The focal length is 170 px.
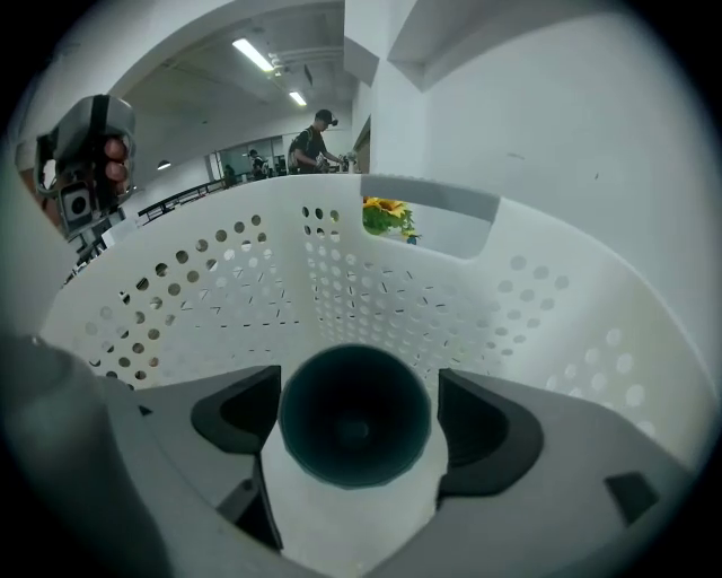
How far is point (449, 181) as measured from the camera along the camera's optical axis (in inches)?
19.14

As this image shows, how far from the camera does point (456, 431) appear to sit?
0.182 ft

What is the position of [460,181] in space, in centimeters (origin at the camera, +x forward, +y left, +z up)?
(42.7, -31.6, 32.3)

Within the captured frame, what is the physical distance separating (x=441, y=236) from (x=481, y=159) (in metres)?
0.330

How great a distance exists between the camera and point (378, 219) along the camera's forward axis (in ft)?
1.136

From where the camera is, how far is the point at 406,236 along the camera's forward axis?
1.235ft

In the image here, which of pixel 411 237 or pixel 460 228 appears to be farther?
pixel 460 228

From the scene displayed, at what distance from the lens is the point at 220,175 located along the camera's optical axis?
3681mm

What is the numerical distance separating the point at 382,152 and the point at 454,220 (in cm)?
48.8

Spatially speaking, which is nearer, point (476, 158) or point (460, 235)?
point (476, 158)

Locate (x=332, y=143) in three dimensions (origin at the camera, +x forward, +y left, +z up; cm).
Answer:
(445.4, 84.9, 454.5)

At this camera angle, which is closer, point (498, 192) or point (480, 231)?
point (498, 192)

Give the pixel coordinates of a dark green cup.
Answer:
(355, 416)

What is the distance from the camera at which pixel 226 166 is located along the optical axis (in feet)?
12.324

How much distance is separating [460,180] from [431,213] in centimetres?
24.3

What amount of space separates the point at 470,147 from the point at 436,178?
9.28 inches

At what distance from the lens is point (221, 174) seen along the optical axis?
144.38 inches

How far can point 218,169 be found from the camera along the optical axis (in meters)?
3.613

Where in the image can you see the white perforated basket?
[339, 294]
